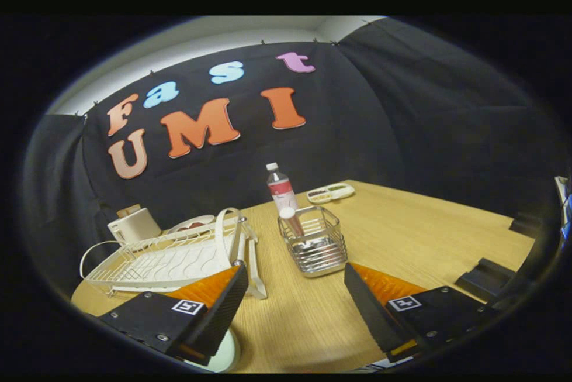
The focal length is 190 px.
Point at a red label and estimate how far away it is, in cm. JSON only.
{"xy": [280, 188], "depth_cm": 50.1}
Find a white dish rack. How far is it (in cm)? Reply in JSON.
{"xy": [167, 260], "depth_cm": 41.8}
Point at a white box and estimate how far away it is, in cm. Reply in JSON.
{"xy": [135, 226], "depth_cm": 53.5}
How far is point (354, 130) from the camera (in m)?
0.81
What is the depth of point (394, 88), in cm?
65.4
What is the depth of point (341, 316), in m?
0.17
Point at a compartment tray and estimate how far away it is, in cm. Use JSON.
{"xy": [330, 192], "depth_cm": 62.3}
